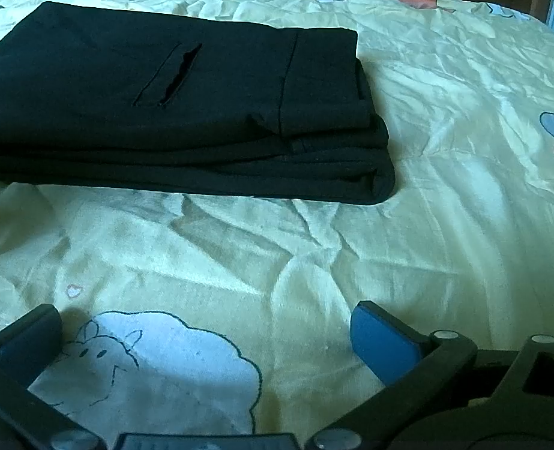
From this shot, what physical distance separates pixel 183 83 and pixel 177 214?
8.6cm

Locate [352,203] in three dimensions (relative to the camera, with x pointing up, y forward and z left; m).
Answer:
(0.010, 0.202, -0.034)

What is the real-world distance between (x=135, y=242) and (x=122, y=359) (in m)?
0.053

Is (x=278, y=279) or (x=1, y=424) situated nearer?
(x=1, y=424)

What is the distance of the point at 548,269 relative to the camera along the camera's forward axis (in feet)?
0.580

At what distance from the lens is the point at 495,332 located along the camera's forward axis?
0.150 meters

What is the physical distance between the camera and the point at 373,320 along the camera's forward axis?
12.7cm

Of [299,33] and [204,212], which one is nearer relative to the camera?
[204,212]

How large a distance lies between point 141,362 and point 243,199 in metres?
0.091

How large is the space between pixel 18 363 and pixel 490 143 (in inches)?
10.57

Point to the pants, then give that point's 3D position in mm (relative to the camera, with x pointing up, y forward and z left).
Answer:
(152, 115), at (51, 199, 57)

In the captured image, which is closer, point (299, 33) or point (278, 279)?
point (278, 279)

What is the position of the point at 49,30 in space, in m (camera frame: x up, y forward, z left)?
(0.150, 0.288, 0.171)

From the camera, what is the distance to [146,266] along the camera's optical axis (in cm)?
16.0

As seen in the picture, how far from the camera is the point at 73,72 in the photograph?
235 millimetres

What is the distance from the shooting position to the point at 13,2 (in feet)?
1.550

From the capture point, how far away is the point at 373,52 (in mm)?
362

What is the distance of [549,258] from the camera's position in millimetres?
182
